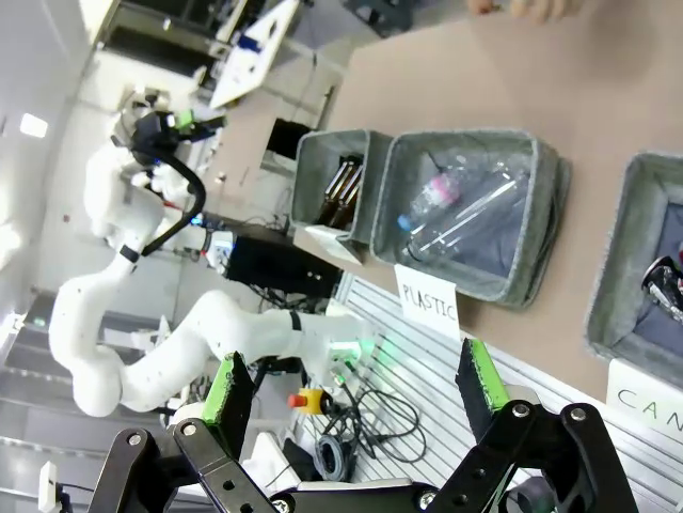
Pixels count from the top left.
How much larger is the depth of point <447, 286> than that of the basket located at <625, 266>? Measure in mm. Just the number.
156
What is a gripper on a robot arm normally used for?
Grasping and holding objects
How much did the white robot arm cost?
Can't tell from the photo
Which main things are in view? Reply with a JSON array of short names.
["robot arm", "gripper", "fabric bins", "plastic bottles", "can", "paper labels", "cables", "table"]
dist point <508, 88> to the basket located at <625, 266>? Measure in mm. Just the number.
374
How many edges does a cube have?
A cube has 12 edges.
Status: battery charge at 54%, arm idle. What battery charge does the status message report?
The status message reports a battery charge of 54%.
